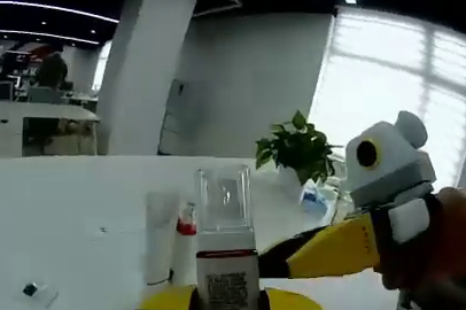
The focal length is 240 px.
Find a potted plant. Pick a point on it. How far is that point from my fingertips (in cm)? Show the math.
Where the fingertips would meet: pixel (221, 270), depth ≈ 12.4 cm
Potted plant: pixel (300, 149), depth ≈ 99.5 cm
Forward = object depth − fingertip depth = 99.5 − 12.4 = 87.1 cm
Right of the fingertips ≈ 31.8 cm
Down from the fingertips ≈ -16.7 cm
Distance = √(forward² + right² + down²) = √(87.1² + 31.8² + (-16.7)²) = 94.2 cm
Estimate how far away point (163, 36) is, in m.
2.379
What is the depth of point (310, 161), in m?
1.004
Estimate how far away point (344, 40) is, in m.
2.089
